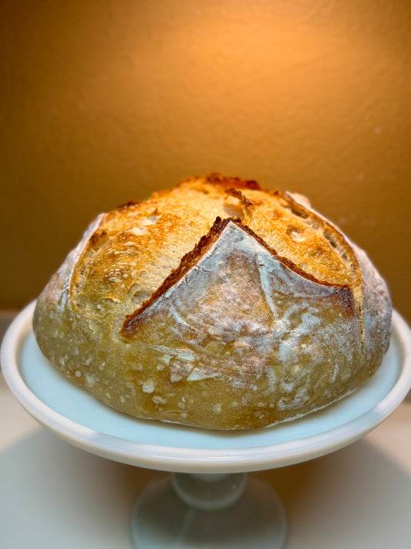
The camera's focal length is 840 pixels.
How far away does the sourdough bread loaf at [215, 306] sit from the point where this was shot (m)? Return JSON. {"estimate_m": 0.502}
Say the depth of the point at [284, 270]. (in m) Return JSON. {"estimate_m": 0.510}
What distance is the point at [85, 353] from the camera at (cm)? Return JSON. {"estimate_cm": 52.2}
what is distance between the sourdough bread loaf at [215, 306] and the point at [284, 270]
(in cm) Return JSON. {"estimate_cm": 4.8}
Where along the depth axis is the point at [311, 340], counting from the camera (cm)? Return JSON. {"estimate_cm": 50.6}
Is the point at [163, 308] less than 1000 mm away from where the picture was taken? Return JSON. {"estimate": true}
